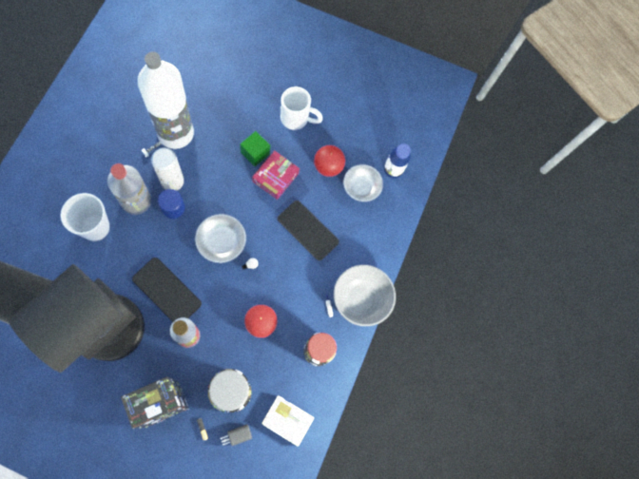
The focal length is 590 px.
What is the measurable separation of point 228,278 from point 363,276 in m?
0.305

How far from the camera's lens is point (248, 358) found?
1289 mm

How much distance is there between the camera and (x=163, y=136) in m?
1.357

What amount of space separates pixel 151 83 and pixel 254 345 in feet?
1.940

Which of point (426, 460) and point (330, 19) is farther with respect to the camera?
point (426, 460)

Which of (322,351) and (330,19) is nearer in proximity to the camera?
(322,351)

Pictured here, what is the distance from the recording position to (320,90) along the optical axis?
1490 millimetres

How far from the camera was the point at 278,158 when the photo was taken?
139.5 centimetres

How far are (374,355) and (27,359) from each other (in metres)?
1.175

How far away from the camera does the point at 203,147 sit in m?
1.419

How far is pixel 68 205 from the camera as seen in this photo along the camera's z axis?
49.57 inches

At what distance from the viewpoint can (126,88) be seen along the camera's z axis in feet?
4.742

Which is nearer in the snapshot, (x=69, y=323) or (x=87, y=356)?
(x=69, y=323)

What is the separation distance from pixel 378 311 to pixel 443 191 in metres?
1.059

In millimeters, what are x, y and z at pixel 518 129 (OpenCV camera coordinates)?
(780, -431, 2379)

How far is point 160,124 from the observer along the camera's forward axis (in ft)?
4.249

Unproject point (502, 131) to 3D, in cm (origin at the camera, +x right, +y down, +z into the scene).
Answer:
(71.5, -42.3, 237.0)

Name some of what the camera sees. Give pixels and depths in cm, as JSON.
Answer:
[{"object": "cup", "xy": [86, 217], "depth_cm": 133.5}, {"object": "can", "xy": [167, 168], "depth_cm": 125.7}, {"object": "box", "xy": [154, 403], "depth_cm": 109.2}, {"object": "jar", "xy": [319, 349], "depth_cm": 121.2}]
